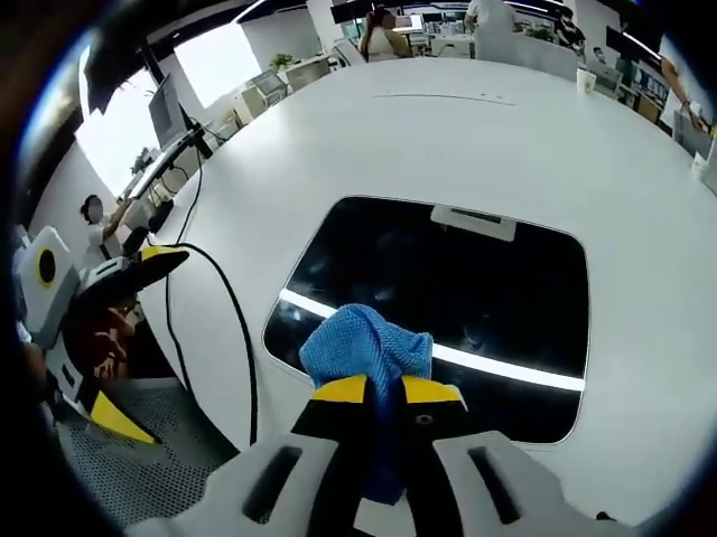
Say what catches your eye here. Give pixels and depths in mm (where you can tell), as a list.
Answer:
- counter [448, 145]: 242 mm
- bunched blue cleaning cloth [364, 350]: 110 mm
- mirror [448, 302]

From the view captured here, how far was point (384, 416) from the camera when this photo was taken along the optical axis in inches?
3.59

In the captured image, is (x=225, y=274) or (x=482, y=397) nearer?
(x=482, y=397)

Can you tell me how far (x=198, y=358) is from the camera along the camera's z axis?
173mm

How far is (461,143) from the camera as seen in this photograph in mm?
240

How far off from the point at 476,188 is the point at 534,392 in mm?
177

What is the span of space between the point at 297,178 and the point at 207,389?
263 millimetres

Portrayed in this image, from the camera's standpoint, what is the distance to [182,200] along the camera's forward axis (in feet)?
1.35

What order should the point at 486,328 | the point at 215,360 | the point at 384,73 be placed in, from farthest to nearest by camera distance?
the point at 384,73
the point at 215,360
the point at 486,328

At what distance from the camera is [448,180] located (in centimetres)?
20.8

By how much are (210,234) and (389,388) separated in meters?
0.31

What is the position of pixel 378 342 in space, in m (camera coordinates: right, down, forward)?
(0.004, 0.034, 0.109)

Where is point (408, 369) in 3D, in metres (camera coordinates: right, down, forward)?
(0.018, 0.047, 0.107)

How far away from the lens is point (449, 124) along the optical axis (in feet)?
0.90

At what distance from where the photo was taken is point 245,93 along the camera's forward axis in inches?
105.22

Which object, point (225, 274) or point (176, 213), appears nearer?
point (225, 274)

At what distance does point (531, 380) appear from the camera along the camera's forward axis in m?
0.10

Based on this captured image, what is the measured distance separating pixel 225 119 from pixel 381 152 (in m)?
4.80
